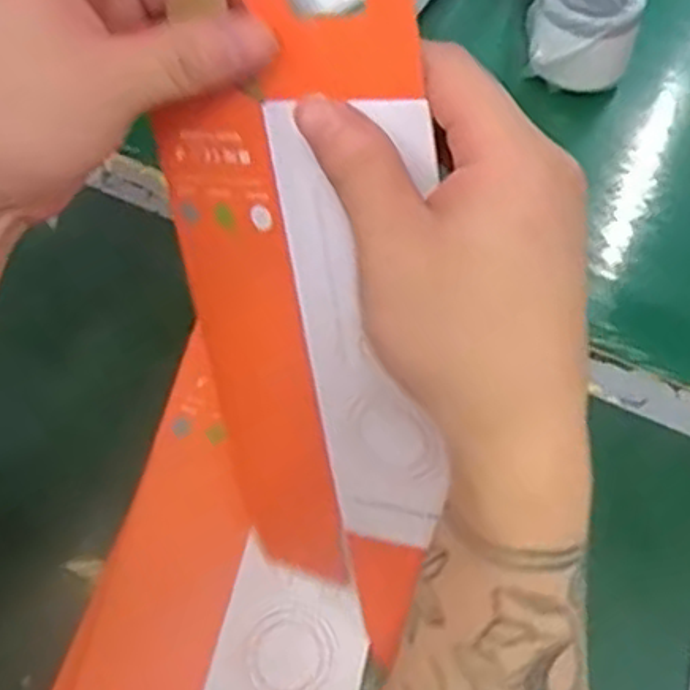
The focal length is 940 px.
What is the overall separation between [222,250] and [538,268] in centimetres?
14.5

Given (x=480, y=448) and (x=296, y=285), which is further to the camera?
(x=296, y=285)

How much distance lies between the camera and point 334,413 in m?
0.357

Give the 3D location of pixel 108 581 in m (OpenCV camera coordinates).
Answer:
(-0.103, 0.102, 0.435)

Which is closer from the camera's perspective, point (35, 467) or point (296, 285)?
point (296, 285)

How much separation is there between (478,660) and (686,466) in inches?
8.49

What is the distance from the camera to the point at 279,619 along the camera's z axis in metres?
0.417

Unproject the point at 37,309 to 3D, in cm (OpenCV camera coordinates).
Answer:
(-15.4, -2.0, 48.2)

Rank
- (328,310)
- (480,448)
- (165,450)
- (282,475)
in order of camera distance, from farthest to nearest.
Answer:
(165,450) > (282,475) > (328,310) > (480,448)

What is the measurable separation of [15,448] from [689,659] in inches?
12.67

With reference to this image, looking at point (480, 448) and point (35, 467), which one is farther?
point (35, 467)

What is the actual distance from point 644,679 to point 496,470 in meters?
0.218

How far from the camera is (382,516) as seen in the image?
1.222 feet

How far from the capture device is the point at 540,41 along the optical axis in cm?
49.6

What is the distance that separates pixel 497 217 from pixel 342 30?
0.089 metres

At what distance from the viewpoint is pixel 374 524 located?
377 mm

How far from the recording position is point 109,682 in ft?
1.371

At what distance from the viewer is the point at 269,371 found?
1.188ft

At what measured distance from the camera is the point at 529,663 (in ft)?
0.886

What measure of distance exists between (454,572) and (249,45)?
17.2cm

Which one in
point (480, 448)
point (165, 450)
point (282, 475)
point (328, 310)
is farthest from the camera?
point (165, 450)

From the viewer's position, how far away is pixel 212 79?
11.66 inches

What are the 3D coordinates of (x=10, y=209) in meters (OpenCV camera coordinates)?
(-0.108, -0.045, 0.308)
